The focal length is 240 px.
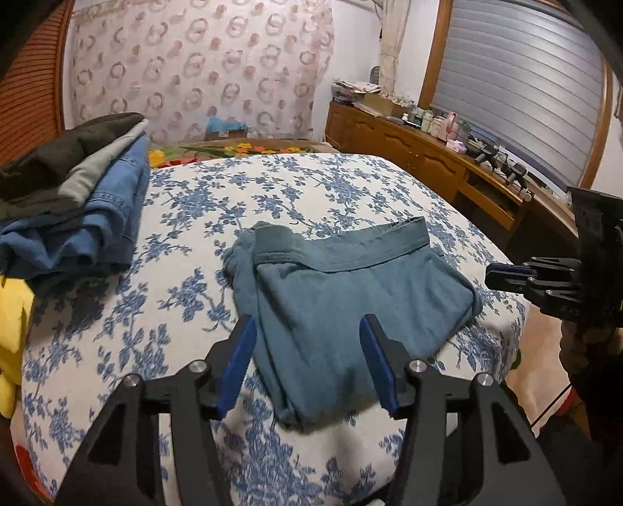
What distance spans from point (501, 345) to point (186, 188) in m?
0.459

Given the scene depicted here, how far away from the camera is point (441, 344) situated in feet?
0.550

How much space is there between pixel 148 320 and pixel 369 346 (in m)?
0.170

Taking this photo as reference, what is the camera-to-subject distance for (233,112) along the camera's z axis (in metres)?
1.701

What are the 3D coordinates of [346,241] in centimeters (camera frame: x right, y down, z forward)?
(3.8, -1.8, 25.0)

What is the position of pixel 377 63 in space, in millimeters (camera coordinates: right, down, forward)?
(713, -2059, 1816)

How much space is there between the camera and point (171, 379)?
6.8 centimetres

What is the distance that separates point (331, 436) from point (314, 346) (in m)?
0.065

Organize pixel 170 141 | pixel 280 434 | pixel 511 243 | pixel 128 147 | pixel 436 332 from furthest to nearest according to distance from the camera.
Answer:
pixel 170 141 > pixel 511 243 > pixel 128 147 > pixel 436 332 > pixel 280 434

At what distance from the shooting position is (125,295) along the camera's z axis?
168mm

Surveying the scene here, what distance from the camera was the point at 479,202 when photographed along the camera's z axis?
41.89 inches

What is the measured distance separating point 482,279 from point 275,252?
285mm

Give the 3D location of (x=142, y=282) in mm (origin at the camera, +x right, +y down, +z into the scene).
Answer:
(-156, 22, 183)

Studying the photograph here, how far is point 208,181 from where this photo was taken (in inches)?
12.96

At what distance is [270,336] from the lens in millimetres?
155

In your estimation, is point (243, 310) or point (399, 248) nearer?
point (243, 310)

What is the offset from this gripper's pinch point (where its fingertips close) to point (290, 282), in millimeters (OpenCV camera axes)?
(-14, -17, 48)

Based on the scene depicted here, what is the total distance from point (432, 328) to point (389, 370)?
121 millimetres

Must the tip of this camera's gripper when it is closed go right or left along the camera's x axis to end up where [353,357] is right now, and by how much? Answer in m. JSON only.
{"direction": "right", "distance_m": 0.029}

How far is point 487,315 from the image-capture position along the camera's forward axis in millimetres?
223

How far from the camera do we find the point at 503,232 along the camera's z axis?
1060mm

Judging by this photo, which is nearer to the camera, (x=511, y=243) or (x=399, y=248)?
(x=399, y=248)

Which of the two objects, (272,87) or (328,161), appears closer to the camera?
(328,161)

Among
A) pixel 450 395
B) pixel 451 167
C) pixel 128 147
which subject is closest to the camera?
pixel 450 395

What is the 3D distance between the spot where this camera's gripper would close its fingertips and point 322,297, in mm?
50

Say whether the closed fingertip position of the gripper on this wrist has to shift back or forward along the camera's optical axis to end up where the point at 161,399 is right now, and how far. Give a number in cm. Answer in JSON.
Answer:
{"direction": "back", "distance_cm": 7.2}

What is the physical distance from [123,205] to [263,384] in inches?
7.51
